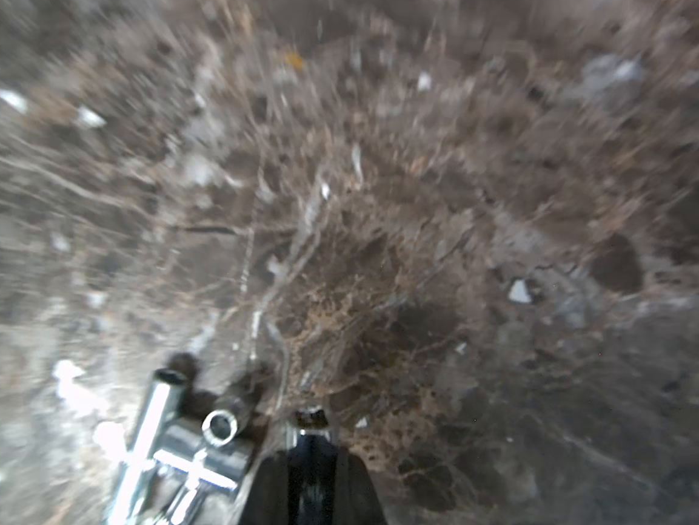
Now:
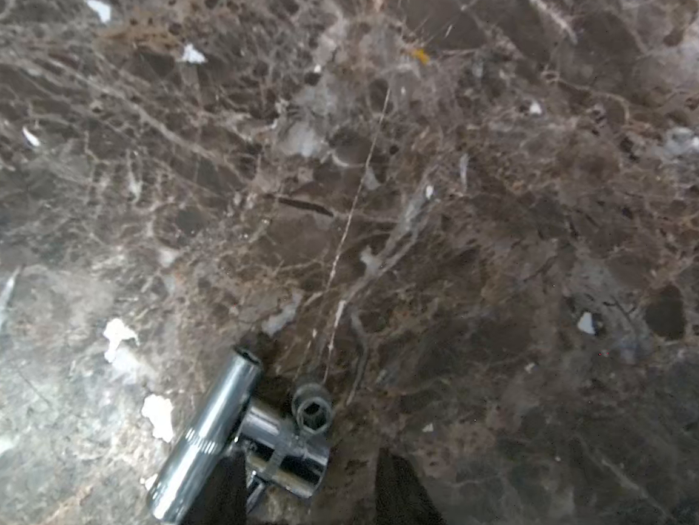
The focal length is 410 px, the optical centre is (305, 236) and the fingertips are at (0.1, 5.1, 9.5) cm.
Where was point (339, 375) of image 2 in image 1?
[265, 382]
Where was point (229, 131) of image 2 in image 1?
[130, 176]
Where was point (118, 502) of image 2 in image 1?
[90, 518]
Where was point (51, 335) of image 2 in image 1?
[16, 382]
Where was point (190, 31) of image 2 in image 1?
[83, 96]
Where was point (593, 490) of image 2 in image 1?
[558, 469]
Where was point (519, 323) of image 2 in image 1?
[441, 304]
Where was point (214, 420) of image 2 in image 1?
[152, 440]
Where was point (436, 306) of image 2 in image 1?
[350, 301]
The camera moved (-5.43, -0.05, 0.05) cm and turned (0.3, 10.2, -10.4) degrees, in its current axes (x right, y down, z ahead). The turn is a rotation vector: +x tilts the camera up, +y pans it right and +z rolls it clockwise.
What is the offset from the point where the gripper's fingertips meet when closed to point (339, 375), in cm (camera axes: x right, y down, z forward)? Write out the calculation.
Same point in image 1: (265, 382)
Lens distortion: small
Corrected for the turn = (265, 382) rotated by (-0.3, -10.2, 10.4) degrees = (162, 374)
Parallax in x = 162 - 339 = -177 px
Pixels from centre = 162 - 305 = -143 px
Depth = (focal length * move right - pixels from centre * move ahead) / parallax = (410 * (-5.43) - (-143) * 0.05) / (-177) = (-2226.3 - (-7.15)) / (-177) = -2219.15 / (-177) = 12.5 cm
Right of the camera ≈ 1.0 cm
Down from the camera ≈ 3.9 cm
From the fingertips = (right, down, depth) - fingertips = (1.0, 3.9, 12.5) - (0.1, 5.1, 9.5) = (0.9, -1.2, 3.0) cm
Between the fingers? no
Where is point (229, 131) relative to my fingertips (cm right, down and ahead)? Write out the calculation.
Same point in image 1: (130, 176)
Lens distortion: small
Corrected for the turn = (130, 176) rotated by (-0.3, -10.2, 10.4) degrees = (52, 132)
Parallax in x = 52 - 229 = -177 px
Pixels from centre = 52 - 305 = -253 px
Depth = (focal length * move right - pixels from centre * move ahead) / parallax = (410 * (-5.43) - (-253) * 0.05) / (-177) = (-2226.3 - (-12.65)) / (-177) = -2213.65 / (-177) = 12.5 cm
Right of the camera ≈ -2.3 cm
Down from the camera ≈ -3.0 cm
From the fingertips = (right, down, depth) - fingertips = (-2.3, -3.0, 12.5) - (0.1, 5.1, 9.5) = (-2.4, -8.1, 3.0) cm
Between the fingers? no
